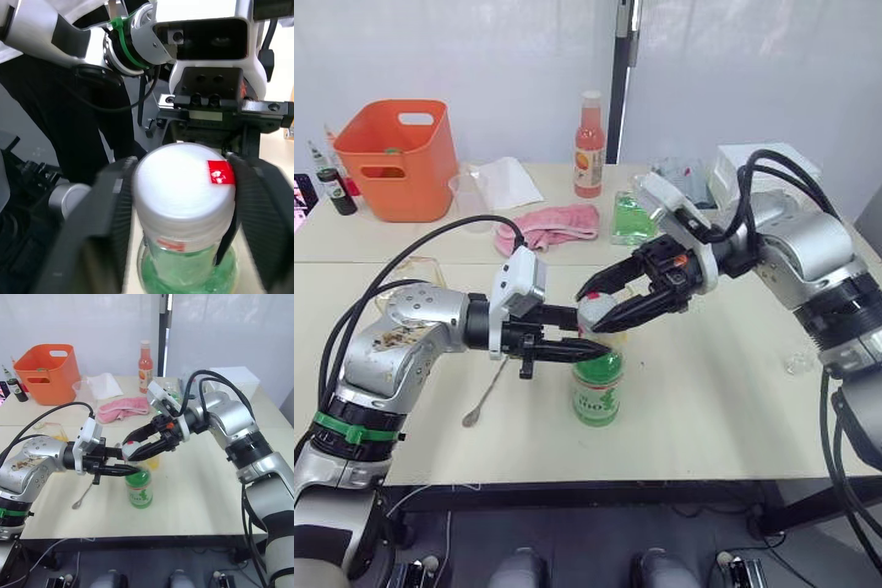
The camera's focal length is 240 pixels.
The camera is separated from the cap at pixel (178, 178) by 9 centimetres.
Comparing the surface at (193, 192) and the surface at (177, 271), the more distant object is the surface at (177, 271).
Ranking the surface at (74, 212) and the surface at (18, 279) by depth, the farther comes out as the surface at (18, 279).
